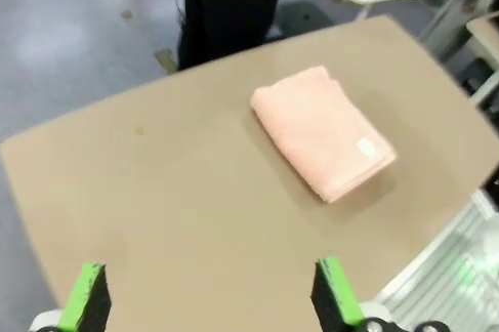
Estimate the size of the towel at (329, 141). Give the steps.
True size ~ 26.0 cm
Opposite edges: (279, 80), (363, 182)
Size in pixels = sqrt((363 - 279)**2 + (182 - 80)**2) = 132 px
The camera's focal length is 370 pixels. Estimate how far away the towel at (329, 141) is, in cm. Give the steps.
Distance from the camera = focal length * true size / size in pixels = 370 * 26.0 / 132 = 72.9 cm
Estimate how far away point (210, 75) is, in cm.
78.4
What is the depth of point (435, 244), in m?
0.837
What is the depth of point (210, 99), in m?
0.749
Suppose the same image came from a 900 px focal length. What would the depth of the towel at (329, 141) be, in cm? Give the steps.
Distance from the camera = focal length * true size / size in pixels = 900 * 26.0 / 132 = 177.3 cm
